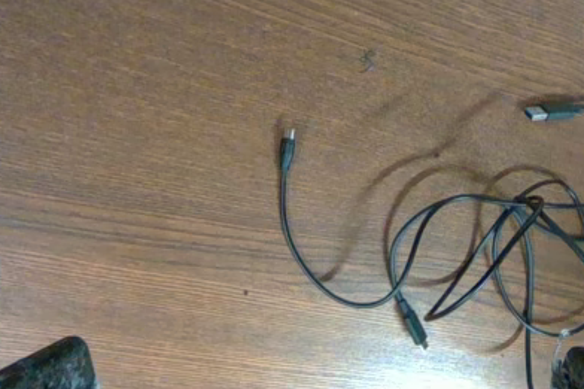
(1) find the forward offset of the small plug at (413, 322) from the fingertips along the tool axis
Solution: Approximately 8.3 in.
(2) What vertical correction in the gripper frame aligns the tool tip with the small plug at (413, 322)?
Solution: Down: 6.7 in.
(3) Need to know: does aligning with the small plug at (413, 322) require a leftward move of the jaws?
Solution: no
